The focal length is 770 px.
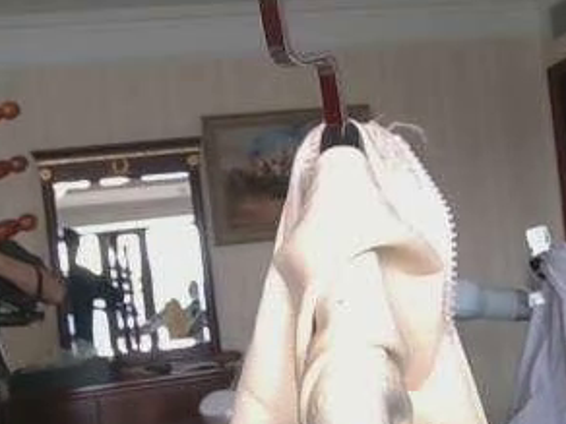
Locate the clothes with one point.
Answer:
[353,297]

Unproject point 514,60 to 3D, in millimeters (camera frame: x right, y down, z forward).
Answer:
(1184, -767, 3928)

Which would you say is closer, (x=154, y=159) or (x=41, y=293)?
(x=41, y=293)

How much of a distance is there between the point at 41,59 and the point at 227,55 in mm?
850

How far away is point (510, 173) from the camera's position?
386.7 centimetres

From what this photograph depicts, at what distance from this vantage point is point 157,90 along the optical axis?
3.647 metres

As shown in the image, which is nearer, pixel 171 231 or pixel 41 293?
pixel 41 293

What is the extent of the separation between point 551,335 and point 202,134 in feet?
8.061

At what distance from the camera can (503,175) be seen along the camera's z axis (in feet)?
12.662

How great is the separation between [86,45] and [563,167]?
2.387 metres

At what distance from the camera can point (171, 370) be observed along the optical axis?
314.2 cm

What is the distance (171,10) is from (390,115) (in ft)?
3.837

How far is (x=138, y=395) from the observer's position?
3.020 meters

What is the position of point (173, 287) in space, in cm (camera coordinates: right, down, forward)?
(-50.1, 35.2, 351.8)

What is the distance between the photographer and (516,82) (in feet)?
12.856

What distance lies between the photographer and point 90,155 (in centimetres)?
349.8

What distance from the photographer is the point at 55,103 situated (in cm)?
356.8

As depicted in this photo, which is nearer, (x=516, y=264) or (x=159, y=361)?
(x=159, y=361)
